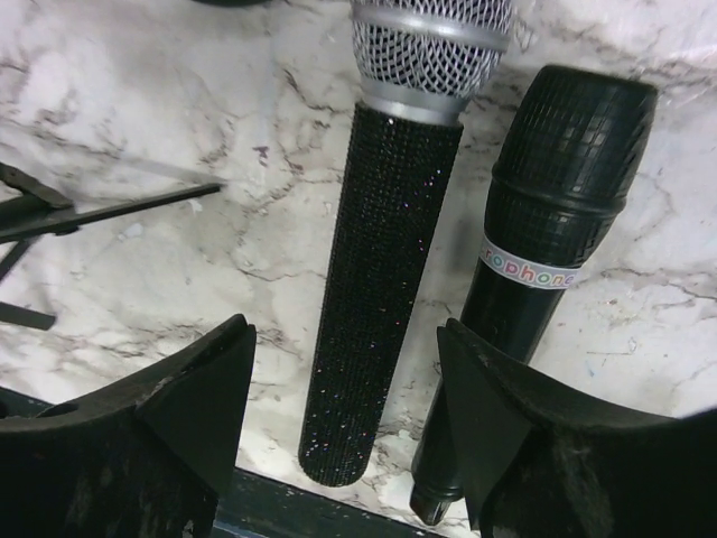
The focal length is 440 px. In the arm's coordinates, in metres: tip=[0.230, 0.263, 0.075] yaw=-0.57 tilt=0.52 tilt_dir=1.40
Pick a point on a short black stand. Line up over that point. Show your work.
Short black stand: at (18, 230)
Where the gripper would land: (360, 299)
Gap right in the picture: about -0.130 m
Gap up in the picture: about 0.028 m
Picture right, in the arm's axes = (cos(yaw), sin(yaw)) = (cos(-0.57), sin(-0.57)) = (0.842, -0.540)
Picture up, in the arm's axes = (-sin(yaw), cos(yaw)) = (0.540, 0.842)
Move = gap right * picture right + gap up * picture up = -0.130 * (0.842, -0.540) + 0.028 * (0.540, 0.842) = (-0.094, 0.094) m
New position = tip + move = (0.230, 0.263) + (-0.094, 0.094) = (0.136, 0.357) m
Length of the move = sqrt((-0.094)^2 + 0.094^2) = 0.133 m
Already lined up (within 0.02 m)? 0.133 >= 0.02, so no
